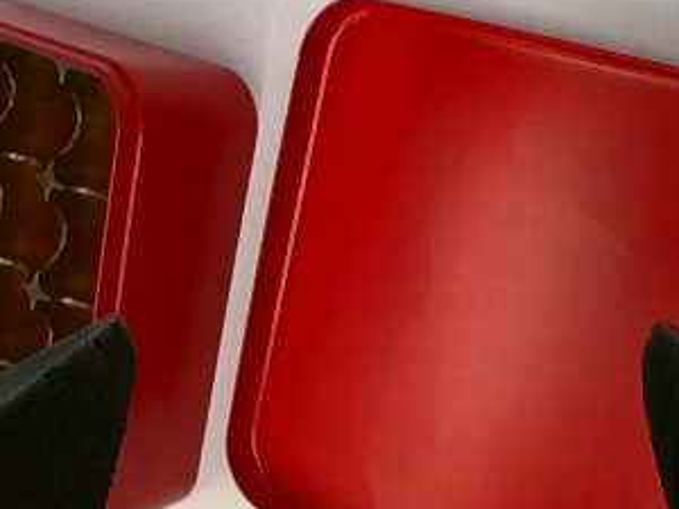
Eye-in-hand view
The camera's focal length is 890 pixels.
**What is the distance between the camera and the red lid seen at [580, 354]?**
around 25.3cm

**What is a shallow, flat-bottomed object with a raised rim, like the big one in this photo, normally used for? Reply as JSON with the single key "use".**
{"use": "holding or covering things"}

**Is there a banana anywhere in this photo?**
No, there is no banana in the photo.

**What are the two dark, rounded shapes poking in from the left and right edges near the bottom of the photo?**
The gripper's fingers

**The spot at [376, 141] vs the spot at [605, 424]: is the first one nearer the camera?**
no

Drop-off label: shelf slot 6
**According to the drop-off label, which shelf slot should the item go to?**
The item should go to shelf slot 6.

